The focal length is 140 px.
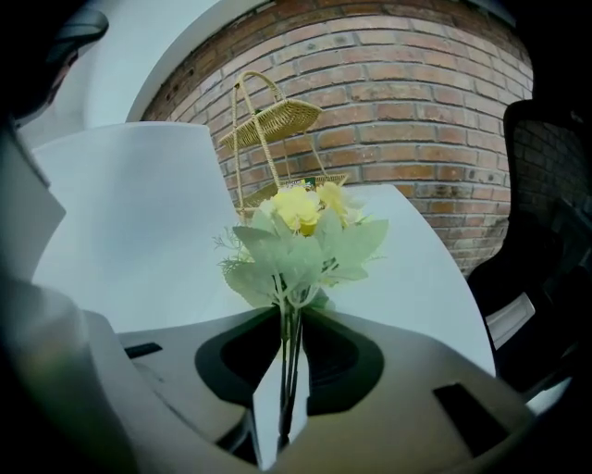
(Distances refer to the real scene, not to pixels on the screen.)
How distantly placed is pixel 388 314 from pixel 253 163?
1.757 ft

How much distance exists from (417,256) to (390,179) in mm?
315

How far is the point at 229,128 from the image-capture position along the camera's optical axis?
1.284 feet

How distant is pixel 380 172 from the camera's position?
1.170ft

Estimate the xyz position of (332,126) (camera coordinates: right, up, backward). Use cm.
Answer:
(10.2, 30.7, -32.2)

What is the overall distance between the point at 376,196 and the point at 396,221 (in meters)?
0.122

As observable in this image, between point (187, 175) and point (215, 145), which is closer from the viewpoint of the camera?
point (187, 175)

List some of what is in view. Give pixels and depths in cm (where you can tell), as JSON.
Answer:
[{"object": "basket", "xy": [269, 115], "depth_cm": 17.4}, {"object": "flowers", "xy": [302, 230]}]

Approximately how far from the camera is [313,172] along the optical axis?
1.376ft

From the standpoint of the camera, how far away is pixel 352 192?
364mm

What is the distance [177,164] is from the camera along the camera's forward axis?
13.5 centimetres

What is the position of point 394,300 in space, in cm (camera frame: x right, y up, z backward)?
(10.0, -6.4, -11.7)

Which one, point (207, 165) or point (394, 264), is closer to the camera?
point (394, 264)

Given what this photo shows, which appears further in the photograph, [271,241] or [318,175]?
[318,175]

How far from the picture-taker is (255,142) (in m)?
0.237

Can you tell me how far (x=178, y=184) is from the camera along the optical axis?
141 mm

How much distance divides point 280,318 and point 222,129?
600 millimetres

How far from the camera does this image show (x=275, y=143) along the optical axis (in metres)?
0.394
